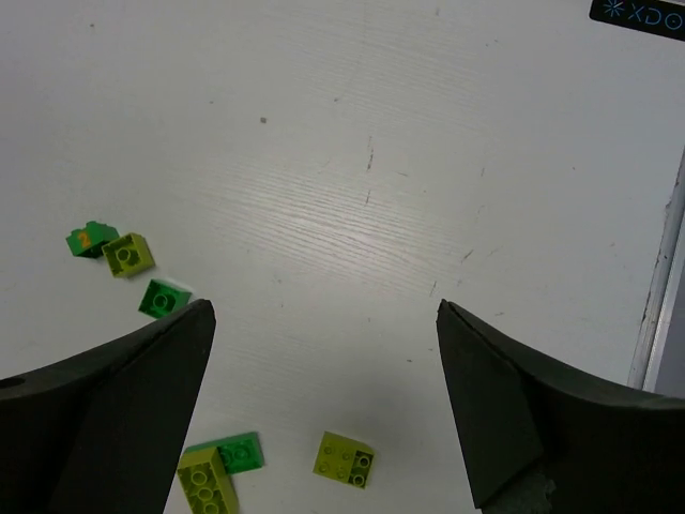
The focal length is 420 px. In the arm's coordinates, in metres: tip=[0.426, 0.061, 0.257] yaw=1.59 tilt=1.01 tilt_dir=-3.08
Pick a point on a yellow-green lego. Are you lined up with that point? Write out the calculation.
Yellow-green lego: pixel (206, 482)
Spot straight below the gripper: (351, 312)
Gap right in the picture ~ -0.122 m
Gap up in the picture ~ -0.145 m
Picture right, in the arm's axes = (cos(yaw), sin(yaw)) = (cos(1.59), sin(1.59)) = (-0.019, 1.000)
Picture up, in the arm's axes = (-sin(yaw), cos(yaw)) = (-1.000, -0.019)
Move = gap right * picture right + gap up * picture up = -0.122 * (-0.019, 1.000) + (-0.145) * (-1.000, -0.019) = (0.147, -0.119) m
Target = tip + move = (0.426, 0.061) + (0.147, -0.119) = (0.573, -0.058) m
Distance to move = sqrt(0.147**2 + (-0.119)**2) = 0.189 m
Lined up (within 0.02 m)? 0.189 >= 0.02, so no
